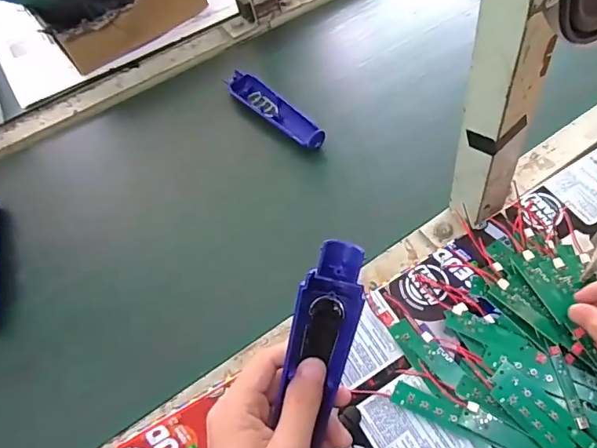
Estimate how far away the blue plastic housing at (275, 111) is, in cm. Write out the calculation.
Edges: (231, 76), (321, 146)
True span ≈ 14.1 cm
Apparent span = √((321 - 231)² + (146 - 76)²) = 114 px
Focal length ≈ 480 px
Distance = focal length × true span / apparent span = 480 × 14.1 / 114 = 59.4 cm
